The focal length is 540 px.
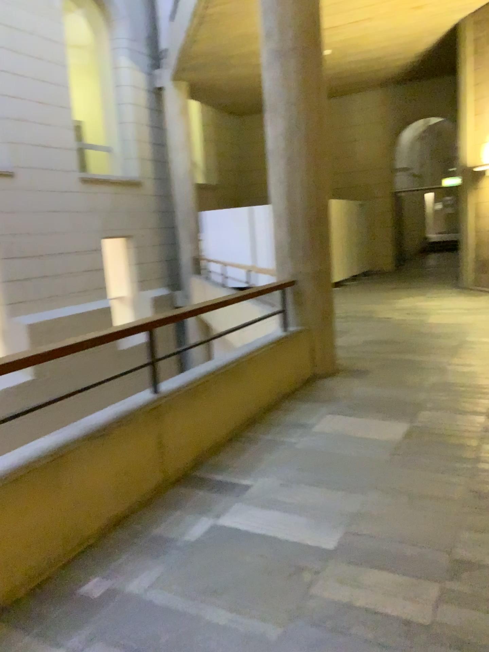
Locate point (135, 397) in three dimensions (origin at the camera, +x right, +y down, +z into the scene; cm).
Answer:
(-60, 43, 299)

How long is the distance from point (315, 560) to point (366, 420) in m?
1.70

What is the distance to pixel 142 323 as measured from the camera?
301cm

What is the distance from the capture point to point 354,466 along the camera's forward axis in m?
3.12

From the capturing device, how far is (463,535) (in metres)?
2.37

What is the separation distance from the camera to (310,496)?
9.16 ft

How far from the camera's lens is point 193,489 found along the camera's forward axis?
2.96 metres

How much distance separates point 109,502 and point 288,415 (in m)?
1.72

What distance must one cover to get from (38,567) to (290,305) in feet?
10.2

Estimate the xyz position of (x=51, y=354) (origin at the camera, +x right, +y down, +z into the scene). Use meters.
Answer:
(-0.88, 0.16, 2.48)

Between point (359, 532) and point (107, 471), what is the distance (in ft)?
4.05

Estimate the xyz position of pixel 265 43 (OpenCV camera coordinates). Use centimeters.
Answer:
(18, -233, 460)

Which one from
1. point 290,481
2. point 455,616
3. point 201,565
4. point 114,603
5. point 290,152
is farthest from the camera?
point 290,152

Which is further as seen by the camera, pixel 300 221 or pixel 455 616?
pixel 300 221

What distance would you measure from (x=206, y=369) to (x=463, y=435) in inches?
66.9

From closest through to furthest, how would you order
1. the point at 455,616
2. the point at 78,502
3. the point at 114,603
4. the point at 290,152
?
the point at 455,616 < the point at 114,603 < the point at 78,502 < the point at 290,152

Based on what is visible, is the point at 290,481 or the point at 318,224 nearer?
the point at 290,481

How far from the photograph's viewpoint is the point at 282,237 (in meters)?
4.82

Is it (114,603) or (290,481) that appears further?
(290,481)

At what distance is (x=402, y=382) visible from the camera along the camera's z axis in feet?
15.1

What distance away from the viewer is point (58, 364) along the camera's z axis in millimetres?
2541

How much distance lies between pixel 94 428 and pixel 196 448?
92 centimetres

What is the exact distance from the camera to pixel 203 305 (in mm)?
3449
